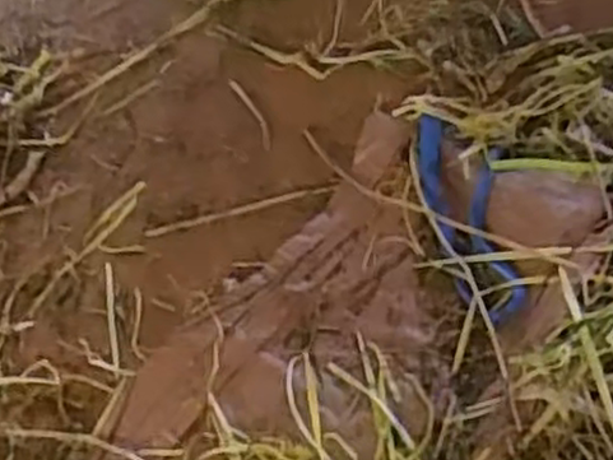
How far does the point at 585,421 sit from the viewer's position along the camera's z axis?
725 millimetres

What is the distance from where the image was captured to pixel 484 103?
3.394 feet

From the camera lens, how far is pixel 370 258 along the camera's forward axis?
95.7 centimetres

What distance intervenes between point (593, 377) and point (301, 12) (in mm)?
653

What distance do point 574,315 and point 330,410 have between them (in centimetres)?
23.8

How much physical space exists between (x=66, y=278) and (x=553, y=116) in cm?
55.0

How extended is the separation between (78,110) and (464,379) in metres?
0.64

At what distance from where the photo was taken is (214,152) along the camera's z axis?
111.6cm

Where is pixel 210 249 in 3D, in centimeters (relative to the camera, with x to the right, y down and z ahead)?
(-10.0, 2.2, 103.6)

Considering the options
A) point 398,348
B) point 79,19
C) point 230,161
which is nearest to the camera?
point 398,348

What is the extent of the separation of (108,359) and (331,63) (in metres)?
0.43

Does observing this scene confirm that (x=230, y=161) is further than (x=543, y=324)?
Yes

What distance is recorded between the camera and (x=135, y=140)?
3.839 feet

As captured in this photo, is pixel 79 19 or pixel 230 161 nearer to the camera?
pixel 230 161

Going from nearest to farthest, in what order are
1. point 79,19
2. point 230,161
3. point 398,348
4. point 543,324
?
point 543,324 < point 398,348 < point 230,161 < point 79,19

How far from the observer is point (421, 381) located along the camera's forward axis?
84.8cm

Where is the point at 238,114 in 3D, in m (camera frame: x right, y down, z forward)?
(-0.076, -0.134, 1.140)

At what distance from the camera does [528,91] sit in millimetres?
1023

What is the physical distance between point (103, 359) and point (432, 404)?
1.148 ft

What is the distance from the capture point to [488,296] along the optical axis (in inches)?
33.92

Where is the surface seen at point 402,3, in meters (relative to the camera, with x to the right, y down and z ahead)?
(0.119, -0.274, 1.162)

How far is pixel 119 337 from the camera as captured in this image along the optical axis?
0.99 metres
